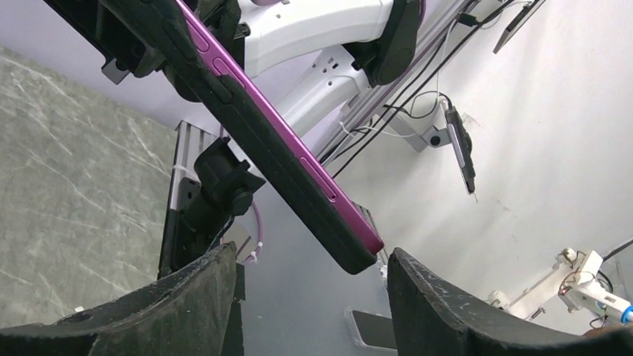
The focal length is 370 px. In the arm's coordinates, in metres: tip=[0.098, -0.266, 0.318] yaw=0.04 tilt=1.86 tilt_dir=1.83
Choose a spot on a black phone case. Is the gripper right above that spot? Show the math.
Black phone case: pixel (153, 19)
Going straight down, the gripper lands at: (311, 252)
Gap right in the picture ≈ -0.086 m
Gap up in the picture ≈ 0.001 m
Picture right, in the arm's axes = (cos(yaw), sin(yaw)) = (cos(0.04), sin(0.04)) = (0.999, 0.040)
Picture up, in the arm's axes = (-sin(yaw), cos(yaw)) = (-0.040, 0.999)
Move = gap right × picture right + gap up × picture up = -0.086 × (0.999, 0.040) + 0.001 × (-0.040, 0.999) = (-0.086, -0.002) m
New position = tip + move = (0.098, -0.266) + (-0.086, -0.002) = (0.012, -0.268) m
Distance to move = √((-0.086)² + (-0.002)²) = 0.086 m
Lined up (within 0.02 m)? 0.086 ≥ 0.02, so no
